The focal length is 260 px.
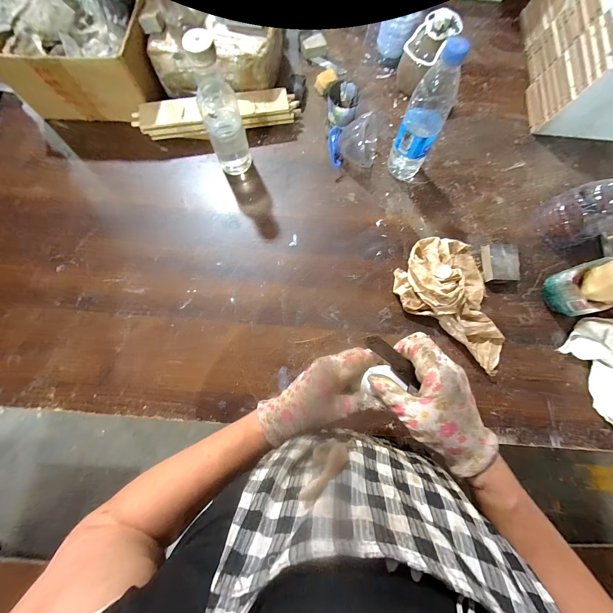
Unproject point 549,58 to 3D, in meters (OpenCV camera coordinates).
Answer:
(0.522, -0.533, 0.566)

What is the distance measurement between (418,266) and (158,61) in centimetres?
59.9

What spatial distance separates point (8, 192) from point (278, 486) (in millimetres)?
728

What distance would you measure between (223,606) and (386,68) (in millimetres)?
857

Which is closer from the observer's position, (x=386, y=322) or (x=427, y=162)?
(x=386, y=322)

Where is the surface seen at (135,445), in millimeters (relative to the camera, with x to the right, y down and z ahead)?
(-764, 619, 1176)

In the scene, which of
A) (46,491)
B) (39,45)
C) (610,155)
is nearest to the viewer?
(39,45)

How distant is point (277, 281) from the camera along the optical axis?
490 mm

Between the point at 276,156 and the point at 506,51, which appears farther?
the point at 506,51

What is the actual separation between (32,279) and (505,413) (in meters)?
0.86

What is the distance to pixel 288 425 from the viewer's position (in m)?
0.28

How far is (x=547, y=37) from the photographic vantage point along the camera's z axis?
0.57 metres

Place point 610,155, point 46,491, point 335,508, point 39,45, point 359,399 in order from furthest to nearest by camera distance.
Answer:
point 46,491
point 610,155
point 39,45
point 359,399
point 335,508

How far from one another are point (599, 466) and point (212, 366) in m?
1.73

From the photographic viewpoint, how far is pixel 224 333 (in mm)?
462

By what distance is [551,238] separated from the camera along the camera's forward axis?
0.51 metres

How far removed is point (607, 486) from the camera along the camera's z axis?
1.16 meters

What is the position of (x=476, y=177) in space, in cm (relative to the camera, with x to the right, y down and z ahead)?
(34.8, -26.5, 54.0)

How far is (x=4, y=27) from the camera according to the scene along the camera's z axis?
425mm

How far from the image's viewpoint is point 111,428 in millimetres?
1152

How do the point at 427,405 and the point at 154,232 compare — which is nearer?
the point at 427,405

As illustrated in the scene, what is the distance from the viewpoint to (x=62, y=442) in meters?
1.10

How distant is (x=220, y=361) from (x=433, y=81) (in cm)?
54.3
